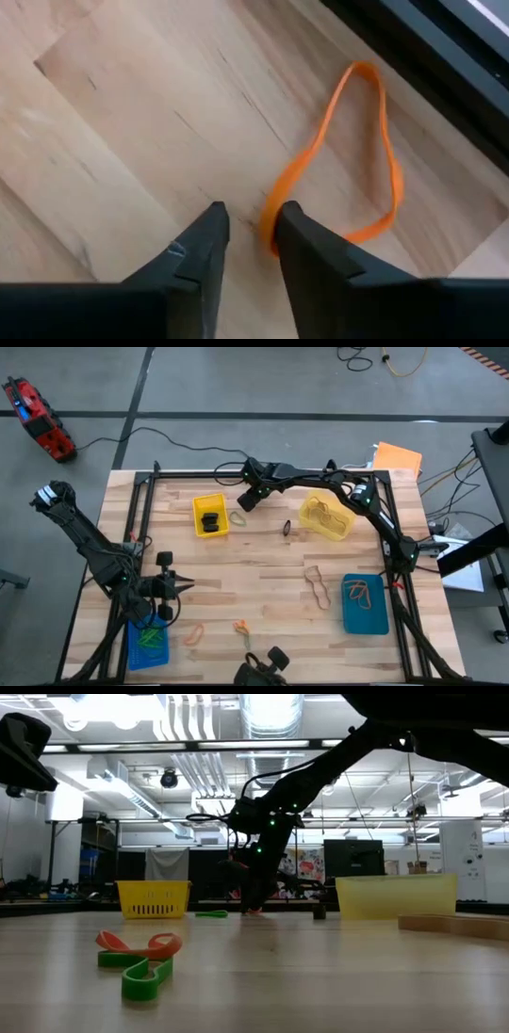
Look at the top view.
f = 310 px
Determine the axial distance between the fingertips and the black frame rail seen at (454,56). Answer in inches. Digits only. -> 0.2
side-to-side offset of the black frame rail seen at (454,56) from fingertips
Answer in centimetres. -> right by 6.0
